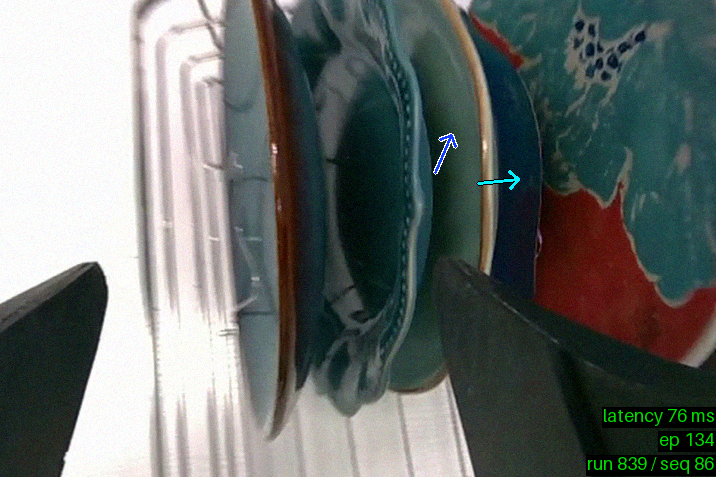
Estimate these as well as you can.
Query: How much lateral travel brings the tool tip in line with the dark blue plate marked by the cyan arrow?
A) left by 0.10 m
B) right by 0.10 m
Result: B
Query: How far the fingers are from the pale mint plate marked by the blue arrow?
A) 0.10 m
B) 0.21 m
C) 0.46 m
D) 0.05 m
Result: A
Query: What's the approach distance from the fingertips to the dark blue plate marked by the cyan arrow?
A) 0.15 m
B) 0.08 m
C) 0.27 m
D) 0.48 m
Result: B
